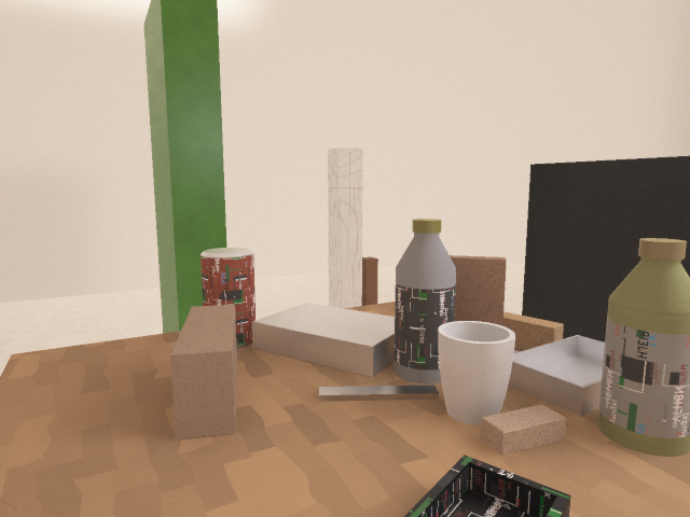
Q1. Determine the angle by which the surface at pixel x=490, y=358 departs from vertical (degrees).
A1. 3

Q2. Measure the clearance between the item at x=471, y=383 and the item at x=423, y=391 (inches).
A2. 0.5

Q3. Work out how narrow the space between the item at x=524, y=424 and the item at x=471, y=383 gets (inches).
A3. 0.5

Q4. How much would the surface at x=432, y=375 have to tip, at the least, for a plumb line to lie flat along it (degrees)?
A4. 0

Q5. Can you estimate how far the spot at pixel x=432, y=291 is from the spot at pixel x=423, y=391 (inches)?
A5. 3.9

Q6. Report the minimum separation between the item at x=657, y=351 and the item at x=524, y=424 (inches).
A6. 1.4

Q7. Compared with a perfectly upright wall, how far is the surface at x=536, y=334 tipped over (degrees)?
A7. 0

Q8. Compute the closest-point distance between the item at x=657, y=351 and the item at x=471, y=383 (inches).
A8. 2.8

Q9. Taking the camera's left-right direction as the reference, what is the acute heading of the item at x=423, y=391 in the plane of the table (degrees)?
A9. 2

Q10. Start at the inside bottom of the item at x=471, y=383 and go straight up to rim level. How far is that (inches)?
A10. 2.9

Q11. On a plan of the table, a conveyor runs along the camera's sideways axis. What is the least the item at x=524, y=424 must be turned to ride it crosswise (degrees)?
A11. 68

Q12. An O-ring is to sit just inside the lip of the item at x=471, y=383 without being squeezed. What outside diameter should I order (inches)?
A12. 2.2

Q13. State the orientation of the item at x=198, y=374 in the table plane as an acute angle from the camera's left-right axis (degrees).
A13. 78

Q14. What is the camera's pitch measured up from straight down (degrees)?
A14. 81

